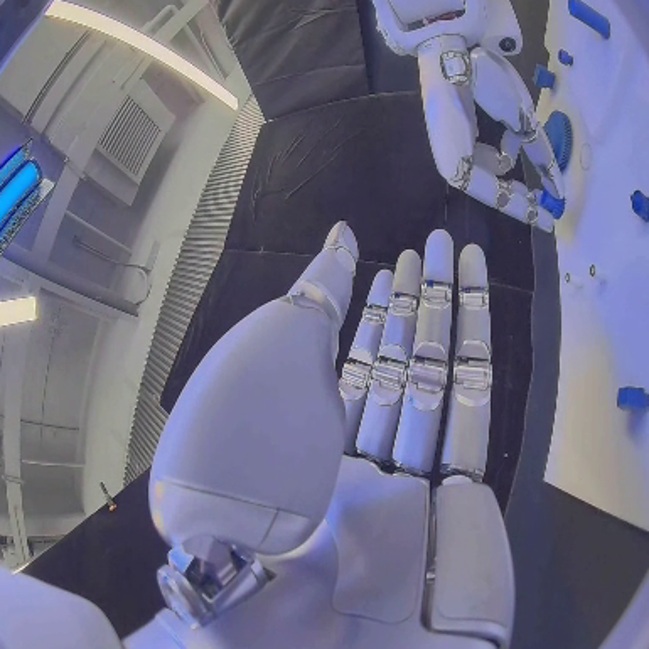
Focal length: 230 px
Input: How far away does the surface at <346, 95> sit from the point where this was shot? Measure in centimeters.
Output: 101.6
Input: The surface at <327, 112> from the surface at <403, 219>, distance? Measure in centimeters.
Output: 76.9
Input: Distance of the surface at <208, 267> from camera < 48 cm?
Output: No
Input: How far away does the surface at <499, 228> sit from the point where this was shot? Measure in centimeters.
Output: 60.8
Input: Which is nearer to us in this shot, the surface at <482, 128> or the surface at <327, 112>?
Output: surface at <482, 128>
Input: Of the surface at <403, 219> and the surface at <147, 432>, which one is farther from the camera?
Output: surface at <147, 432>
